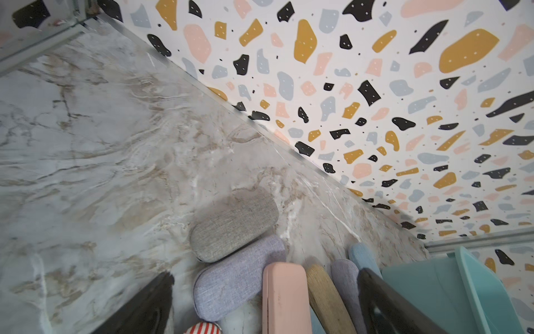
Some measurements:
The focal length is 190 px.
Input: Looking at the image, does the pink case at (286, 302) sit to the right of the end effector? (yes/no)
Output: Yes
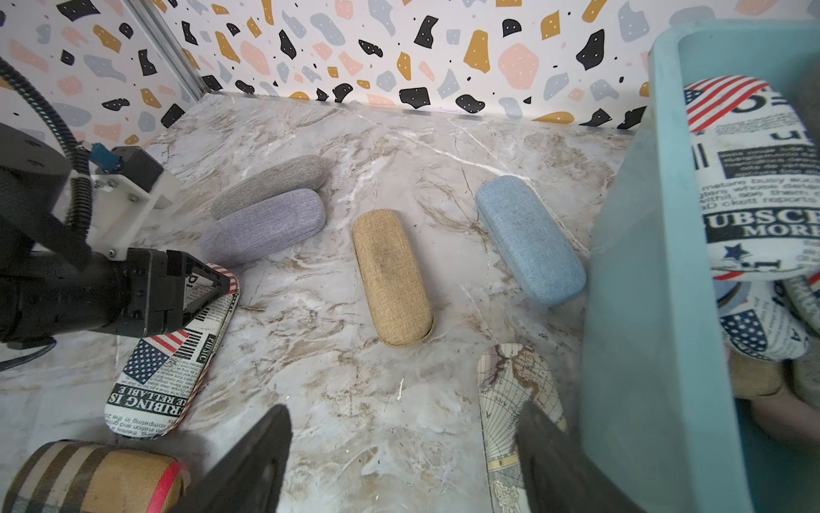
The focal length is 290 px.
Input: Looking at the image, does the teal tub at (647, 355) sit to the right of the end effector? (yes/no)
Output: Yes
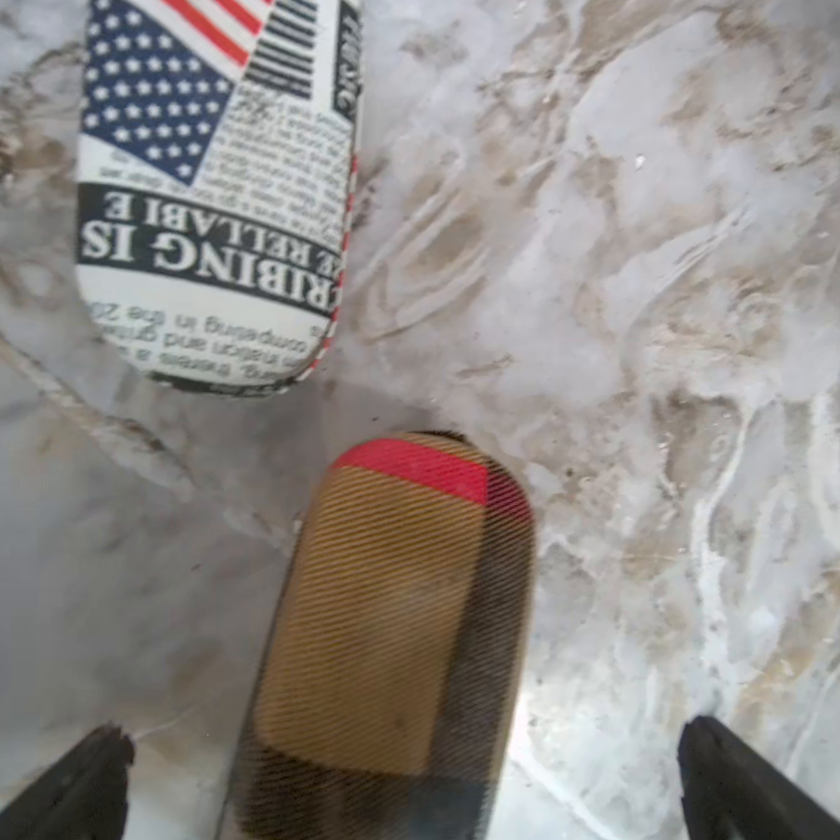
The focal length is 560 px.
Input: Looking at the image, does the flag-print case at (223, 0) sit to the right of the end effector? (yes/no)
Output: No
